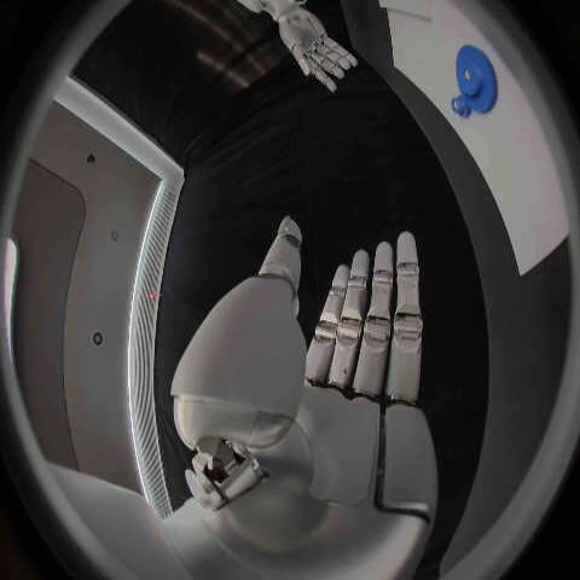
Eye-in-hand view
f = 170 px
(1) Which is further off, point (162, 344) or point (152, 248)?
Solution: point (152, 248)
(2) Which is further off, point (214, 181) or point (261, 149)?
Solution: point (214, 181)
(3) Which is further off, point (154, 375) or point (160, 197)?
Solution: point (160, 197)
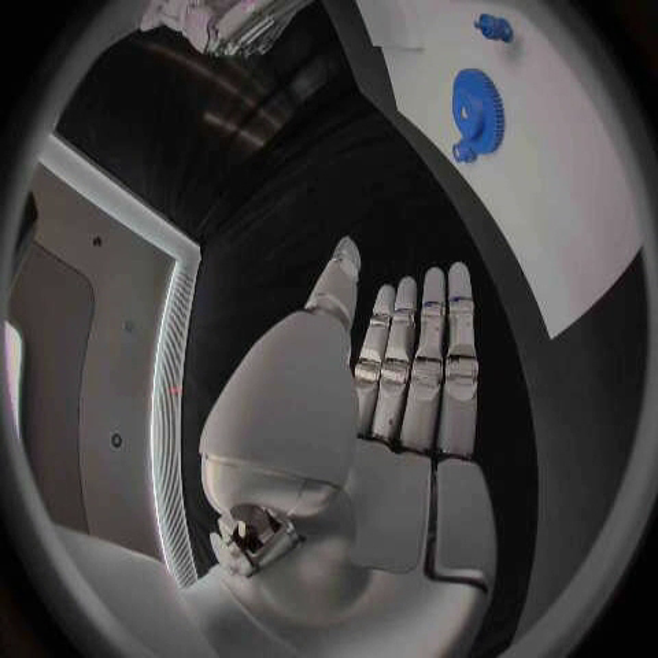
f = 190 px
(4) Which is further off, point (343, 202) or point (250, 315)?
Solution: point (250, 315)
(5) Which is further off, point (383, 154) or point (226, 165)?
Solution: point (226, 165)
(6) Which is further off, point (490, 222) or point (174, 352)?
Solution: point (174, 352)
